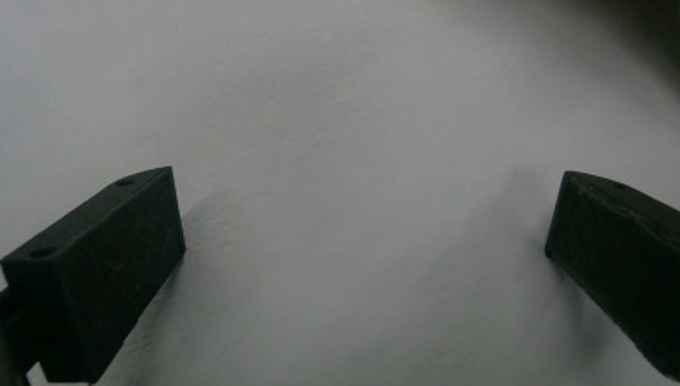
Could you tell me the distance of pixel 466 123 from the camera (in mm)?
114

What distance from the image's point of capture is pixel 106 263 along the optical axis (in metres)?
0.06

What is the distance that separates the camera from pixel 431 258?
97mm

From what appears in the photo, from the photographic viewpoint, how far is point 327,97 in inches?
4.60

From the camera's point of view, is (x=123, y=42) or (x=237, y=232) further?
(x=123, y=42)

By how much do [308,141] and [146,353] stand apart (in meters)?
0.07

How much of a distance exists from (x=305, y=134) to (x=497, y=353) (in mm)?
77

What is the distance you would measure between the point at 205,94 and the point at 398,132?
6.1cm

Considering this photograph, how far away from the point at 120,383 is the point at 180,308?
20 mm

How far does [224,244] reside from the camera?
0.10 meters

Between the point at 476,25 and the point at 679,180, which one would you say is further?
the point at 476,25

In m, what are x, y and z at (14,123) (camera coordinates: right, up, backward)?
(-0.097, 0.021, -0.111)

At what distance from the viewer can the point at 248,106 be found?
0.12m

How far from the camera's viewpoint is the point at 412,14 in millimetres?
132

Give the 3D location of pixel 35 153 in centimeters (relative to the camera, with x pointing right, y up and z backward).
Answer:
(-8.8, 1.1, -10.8)

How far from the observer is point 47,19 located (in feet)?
0.42

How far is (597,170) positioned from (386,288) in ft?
0.24

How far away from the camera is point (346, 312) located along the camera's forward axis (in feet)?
0.30

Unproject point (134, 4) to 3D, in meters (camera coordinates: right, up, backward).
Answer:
(-0.072, 0.066, -0.131)

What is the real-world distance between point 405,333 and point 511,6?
0.12m

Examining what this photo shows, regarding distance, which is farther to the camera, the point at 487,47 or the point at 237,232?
the point at 487,47
